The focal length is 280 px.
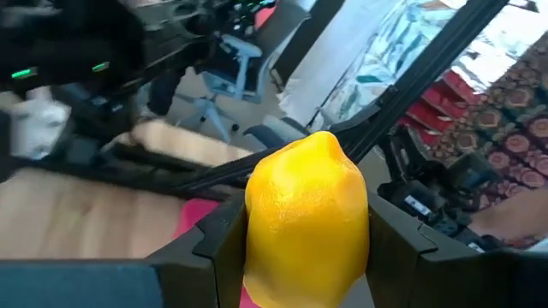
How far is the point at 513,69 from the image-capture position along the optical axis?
158.8 centimetres

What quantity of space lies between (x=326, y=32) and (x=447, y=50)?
3.379 metres

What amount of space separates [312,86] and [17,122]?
3.235 meters

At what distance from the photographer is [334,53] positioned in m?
3.215

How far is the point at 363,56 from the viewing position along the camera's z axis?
9.193 feet

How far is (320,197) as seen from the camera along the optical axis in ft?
0.268

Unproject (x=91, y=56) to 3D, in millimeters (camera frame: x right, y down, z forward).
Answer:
(-154, -84, 229)

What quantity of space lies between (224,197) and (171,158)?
0.349 ft

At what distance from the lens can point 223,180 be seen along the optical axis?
41.8 cm

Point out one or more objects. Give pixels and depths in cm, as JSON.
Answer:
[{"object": "yellow lemon", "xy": [306, 222], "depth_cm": 8.1}]

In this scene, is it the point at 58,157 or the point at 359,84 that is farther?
the point at 359,84

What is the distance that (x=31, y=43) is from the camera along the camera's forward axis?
189 mm

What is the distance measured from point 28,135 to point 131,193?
0.137 meters

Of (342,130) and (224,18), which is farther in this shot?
(224,18)

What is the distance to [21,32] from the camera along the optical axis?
183 mm

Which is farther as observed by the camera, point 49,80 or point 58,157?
point 58,157

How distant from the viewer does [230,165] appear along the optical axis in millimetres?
416

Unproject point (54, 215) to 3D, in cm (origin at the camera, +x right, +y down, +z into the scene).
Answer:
(-24.9, 6.6, 30.8)
